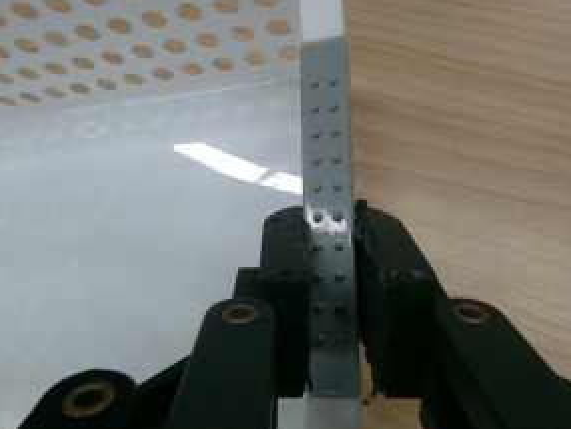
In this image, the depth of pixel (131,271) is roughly nineteen centimetres.
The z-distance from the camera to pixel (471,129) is sixteen centimetres.
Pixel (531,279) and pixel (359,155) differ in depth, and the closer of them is pixel (531,279).
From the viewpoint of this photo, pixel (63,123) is twenty-one centimetres away.
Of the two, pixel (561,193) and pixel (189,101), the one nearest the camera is pixel (561,193).
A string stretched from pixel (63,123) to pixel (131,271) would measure eight centimetres.
